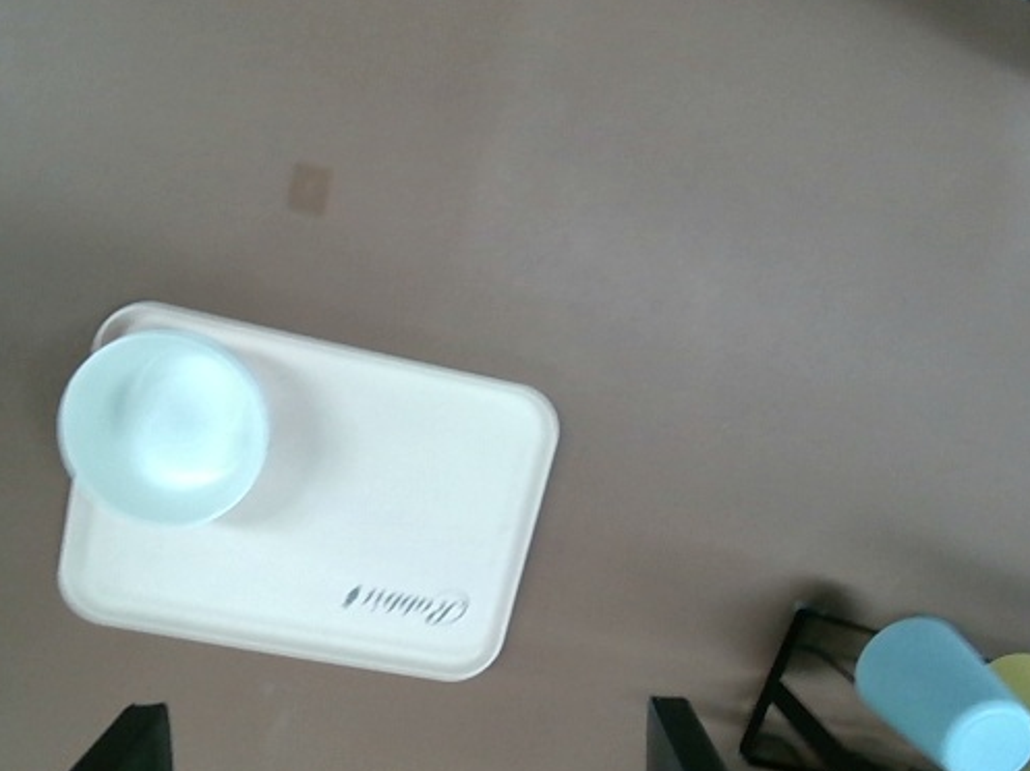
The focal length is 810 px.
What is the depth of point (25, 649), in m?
0.553
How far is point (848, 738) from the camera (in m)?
0.639
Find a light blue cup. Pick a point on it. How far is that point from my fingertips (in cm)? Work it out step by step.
Where the fingertips would meet: at (414, 714), depth: about 16.4 cm
Light blue cup: at (921, 676), depth: about 50.6 cm
Ahead = object depth - fingertip depth = 50.6 - 16.4 = 34.2 cm
Right of the fingertips: about 30.1 cm
Down from the fingertips: about 10.7 cm
Total distance = sqrt(ahead^2 + right^2 + down^2) = sqrt(34.2^2 + 30.1^2 + 10.7^2) = 46.8 cm
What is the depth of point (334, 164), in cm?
50.8
